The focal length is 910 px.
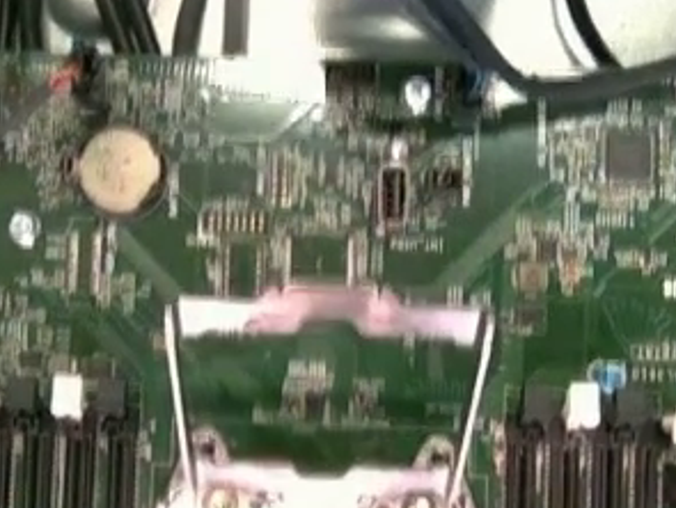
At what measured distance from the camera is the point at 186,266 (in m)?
0.219

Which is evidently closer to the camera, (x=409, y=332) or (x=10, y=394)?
(x=10, y=394)

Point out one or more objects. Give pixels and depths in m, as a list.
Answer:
- cpu cover (331, 314): 0.216 m

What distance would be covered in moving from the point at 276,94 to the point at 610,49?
8.9 centimetres

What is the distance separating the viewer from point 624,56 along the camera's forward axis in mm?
243

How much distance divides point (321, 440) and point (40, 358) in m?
0.071

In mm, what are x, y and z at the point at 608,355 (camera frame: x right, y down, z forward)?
(64, 25, 220)

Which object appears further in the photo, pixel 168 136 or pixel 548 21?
pixel 548 21

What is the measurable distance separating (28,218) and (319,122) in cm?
7.5

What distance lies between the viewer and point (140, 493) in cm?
21.1

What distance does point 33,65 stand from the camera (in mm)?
225

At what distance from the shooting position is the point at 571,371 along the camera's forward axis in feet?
0.720

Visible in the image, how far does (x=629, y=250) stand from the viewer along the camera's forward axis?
8.81 inches

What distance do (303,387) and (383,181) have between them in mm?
52

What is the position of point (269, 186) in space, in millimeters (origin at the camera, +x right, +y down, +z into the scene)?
(-17, -16, 223)

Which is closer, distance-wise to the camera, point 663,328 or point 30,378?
point 30,378

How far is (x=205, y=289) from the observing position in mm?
215

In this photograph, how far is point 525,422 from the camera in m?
0.211
